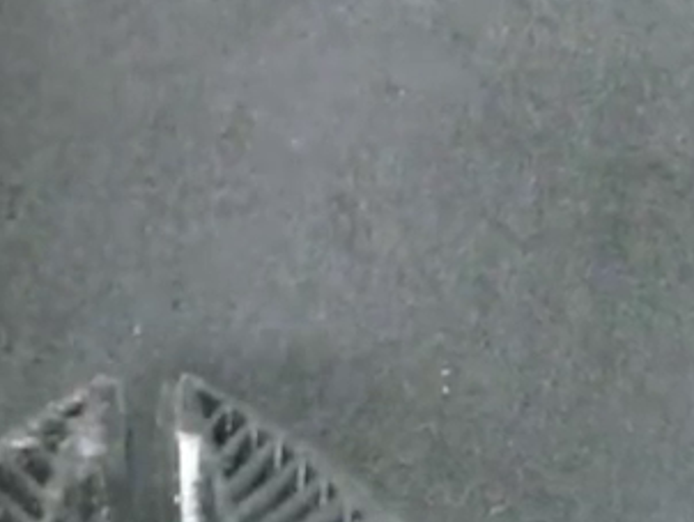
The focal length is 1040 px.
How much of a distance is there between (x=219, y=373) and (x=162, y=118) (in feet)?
0.13

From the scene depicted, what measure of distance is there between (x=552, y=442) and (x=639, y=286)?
30mm

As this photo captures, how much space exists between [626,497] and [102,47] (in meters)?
0.11

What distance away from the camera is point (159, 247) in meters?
0.15

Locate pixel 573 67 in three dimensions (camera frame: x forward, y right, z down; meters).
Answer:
(0.180, 0.037, -0.032)

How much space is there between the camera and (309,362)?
0.16 m

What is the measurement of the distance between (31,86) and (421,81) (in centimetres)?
6.1

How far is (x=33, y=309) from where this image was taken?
145 millimetres

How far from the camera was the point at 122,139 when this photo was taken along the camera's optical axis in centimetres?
15.2

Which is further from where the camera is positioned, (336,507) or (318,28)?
(318,28)

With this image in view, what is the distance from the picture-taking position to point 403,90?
0.17 meters

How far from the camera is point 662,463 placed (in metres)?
0.18

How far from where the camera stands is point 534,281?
0.17m

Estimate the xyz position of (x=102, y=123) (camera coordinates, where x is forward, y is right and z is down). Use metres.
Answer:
(0.151, -0.036, -0.020)

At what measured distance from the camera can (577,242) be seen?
17.6cm

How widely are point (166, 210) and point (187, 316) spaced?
0.053 ft

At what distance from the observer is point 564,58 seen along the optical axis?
0.18 meters

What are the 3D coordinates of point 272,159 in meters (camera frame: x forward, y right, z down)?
(0.159, -0.011, -0.015)

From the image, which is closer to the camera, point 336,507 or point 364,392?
point 336,507
